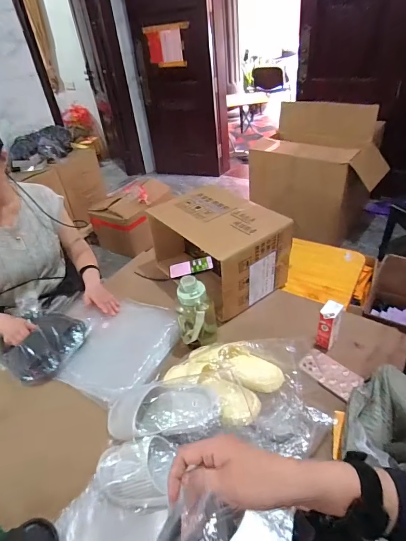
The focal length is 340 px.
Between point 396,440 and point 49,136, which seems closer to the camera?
point 396,440

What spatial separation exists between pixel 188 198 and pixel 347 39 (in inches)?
63.83

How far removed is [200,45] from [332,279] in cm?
211.2

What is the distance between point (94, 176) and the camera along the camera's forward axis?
2.40 meters

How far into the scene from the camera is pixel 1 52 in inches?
80.72

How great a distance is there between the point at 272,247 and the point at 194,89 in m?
2.15

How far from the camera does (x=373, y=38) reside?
186.5 cm

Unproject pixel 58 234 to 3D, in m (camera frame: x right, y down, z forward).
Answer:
(-0.506, -0.128, 1.182)

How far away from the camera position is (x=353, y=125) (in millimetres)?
1836

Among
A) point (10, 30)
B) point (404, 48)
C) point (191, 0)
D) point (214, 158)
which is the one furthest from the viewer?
point (214, 158)

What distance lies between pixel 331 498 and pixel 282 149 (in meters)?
1.83

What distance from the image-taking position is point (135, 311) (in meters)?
1.07

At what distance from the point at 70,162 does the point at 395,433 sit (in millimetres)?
2184

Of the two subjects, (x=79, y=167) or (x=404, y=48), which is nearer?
(x=404, y=48)

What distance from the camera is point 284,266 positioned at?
1029 mm

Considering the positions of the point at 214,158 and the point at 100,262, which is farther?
the point at 214,158

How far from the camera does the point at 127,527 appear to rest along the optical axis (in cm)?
59.8

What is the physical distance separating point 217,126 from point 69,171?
47.77 inches

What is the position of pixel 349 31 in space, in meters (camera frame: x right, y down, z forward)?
(0.829, -1.356, 1.910)

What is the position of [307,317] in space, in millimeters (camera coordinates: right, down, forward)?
(315, 140, 1017)

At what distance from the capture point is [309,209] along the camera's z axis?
1.98 meters

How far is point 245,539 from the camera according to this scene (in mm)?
592

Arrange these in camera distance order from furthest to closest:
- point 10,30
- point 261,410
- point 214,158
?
point 214,158 → point 10,30 → point 261,410
